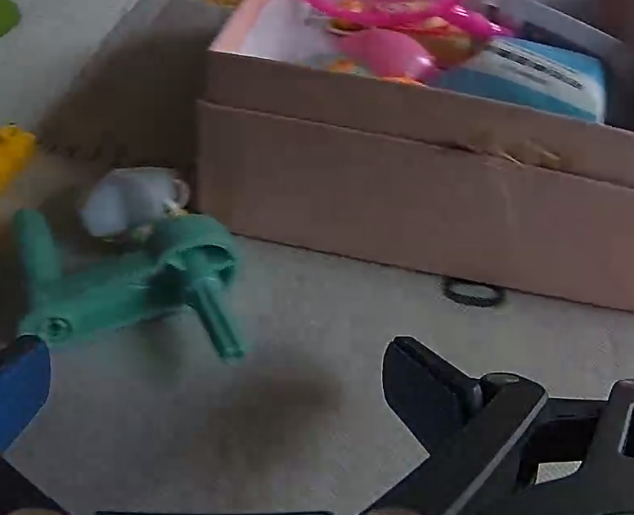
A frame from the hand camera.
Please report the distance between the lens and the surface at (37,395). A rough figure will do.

114 millimetres

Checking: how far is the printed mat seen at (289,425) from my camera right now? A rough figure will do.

166 millimetres

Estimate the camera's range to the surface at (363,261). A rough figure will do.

212 millimetres

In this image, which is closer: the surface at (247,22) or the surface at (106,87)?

the surface at (247,22)

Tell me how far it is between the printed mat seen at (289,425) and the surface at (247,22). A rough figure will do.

135 millimetres

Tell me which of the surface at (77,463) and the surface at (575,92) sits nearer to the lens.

the surface at (77,463)

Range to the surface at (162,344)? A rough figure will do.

179 millimetres

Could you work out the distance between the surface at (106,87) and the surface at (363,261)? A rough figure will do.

158 millimetres

